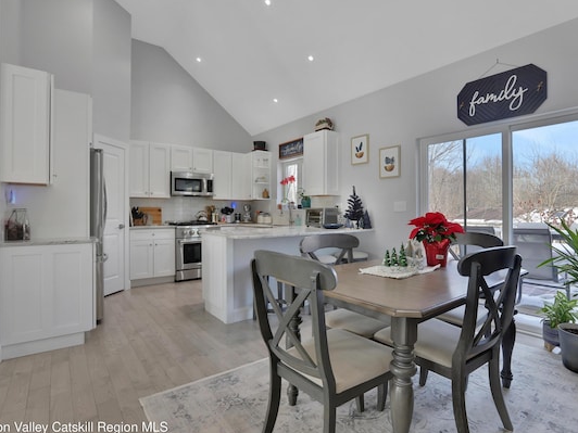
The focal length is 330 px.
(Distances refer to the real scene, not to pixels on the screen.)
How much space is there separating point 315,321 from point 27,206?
3.20 m

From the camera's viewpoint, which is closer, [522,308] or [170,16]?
[522,308]

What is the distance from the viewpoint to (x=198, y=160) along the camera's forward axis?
6.05m

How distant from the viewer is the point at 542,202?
9.41 feet

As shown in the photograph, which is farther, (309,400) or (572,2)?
(572,2)

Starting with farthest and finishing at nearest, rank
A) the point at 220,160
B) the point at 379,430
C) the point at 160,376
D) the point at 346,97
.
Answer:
the point at 220,160 > the point at 346,97 > the point at 160,376 > the point at 379,430

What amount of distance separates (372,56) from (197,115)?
3.71 m

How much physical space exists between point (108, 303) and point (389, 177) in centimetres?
390

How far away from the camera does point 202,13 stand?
4.91 meters

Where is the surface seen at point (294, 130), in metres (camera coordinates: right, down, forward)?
(0.13, -1.52, 5.78)

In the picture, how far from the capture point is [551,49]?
2.67 meters

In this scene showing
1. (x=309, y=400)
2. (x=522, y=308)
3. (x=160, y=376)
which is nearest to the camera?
(x=309, y=400)

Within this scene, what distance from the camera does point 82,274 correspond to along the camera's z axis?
292cm

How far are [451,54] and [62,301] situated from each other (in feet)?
14.3

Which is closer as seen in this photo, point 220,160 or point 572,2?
point 572,2

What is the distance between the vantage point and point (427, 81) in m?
3.66

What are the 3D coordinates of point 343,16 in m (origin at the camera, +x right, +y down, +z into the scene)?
(0.63, -2.27, 3.66)

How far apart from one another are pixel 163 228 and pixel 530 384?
500 cm

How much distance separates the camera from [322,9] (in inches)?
147

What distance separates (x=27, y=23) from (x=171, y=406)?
4461mm

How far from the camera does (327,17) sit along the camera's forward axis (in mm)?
3779

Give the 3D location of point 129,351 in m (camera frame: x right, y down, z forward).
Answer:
(-1.29, 1.10, 2.76)

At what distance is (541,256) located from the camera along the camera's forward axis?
2.85 meters
